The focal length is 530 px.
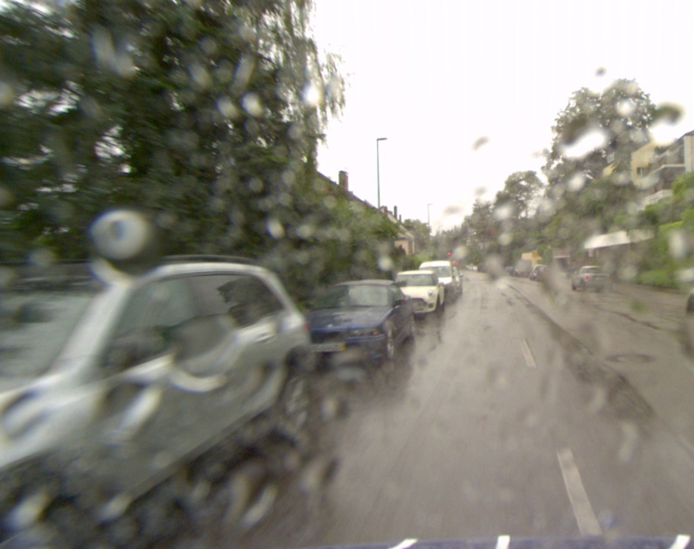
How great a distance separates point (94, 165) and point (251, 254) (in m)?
3.52

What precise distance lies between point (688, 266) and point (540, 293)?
24.3 feet

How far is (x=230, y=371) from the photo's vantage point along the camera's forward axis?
13.8ft

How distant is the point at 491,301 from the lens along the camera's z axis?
22.0 m

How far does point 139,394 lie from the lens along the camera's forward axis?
3356mm

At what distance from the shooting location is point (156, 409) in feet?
11.0

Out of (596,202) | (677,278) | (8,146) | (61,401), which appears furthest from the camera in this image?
(596,202)

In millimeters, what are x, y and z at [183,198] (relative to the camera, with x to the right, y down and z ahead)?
(-2938, -1515, 11991)

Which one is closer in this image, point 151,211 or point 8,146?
point 8,146

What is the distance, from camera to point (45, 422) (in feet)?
9.31

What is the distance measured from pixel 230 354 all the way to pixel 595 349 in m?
7.16

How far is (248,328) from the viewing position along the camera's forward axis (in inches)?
189

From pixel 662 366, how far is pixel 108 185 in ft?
33.0

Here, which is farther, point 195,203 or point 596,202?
point 596,202

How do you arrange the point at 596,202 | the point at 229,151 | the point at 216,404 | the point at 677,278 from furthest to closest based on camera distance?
the point at 596,202 > the point at 677,278 > the point at 229,151 > the point at 216,404

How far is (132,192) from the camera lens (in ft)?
35.6

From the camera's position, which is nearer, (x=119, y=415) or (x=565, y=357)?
(x=119, y=415)

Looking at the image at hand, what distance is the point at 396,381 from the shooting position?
26.0 feet

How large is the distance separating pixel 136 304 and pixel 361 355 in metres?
5.03

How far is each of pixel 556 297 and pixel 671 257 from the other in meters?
11.4

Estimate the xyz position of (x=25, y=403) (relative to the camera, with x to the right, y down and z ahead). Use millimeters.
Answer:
(-1295, 557, 2830)

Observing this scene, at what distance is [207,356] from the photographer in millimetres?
4001

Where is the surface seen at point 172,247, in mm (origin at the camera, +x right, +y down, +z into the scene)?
(-3184, -542, 12192)
